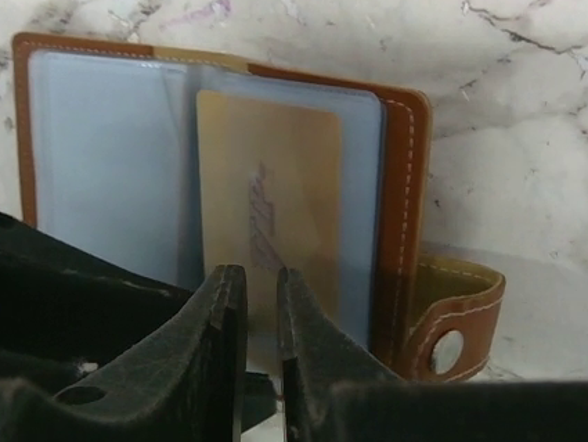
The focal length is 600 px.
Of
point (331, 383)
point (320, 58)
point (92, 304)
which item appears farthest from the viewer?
point (320, 58)

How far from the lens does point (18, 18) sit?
21.1 cm

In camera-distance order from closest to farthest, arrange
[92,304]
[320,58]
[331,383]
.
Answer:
[331,383] → [92,304] → [320,58]

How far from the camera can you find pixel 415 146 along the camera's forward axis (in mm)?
143

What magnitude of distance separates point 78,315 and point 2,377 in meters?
0.038

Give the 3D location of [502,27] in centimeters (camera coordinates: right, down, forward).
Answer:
(5.2, -4.8, 14.9)

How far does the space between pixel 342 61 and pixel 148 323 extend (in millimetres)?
89

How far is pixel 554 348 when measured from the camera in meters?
0.165

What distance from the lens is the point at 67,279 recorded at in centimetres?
14.1

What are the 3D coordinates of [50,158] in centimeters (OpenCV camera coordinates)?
(-8.3, -2.1, 20.1)

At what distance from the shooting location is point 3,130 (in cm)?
22.8

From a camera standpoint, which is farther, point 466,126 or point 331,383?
point 466,126

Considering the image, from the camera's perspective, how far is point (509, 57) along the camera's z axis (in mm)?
150

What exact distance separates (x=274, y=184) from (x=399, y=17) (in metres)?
0.055

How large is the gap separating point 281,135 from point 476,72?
53 mm

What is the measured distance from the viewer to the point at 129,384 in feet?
0.254

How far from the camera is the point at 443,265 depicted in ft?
0.542

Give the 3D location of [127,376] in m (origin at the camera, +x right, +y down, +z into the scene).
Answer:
(-0.023, 0.021, 0.081)

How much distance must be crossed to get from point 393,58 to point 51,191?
12.2cm

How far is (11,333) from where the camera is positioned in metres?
0.144

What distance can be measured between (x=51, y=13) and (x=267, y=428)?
164 millimetres

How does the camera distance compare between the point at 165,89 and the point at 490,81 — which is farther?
the point at 165,89

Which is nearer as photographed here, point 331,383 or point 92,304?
point 331,383
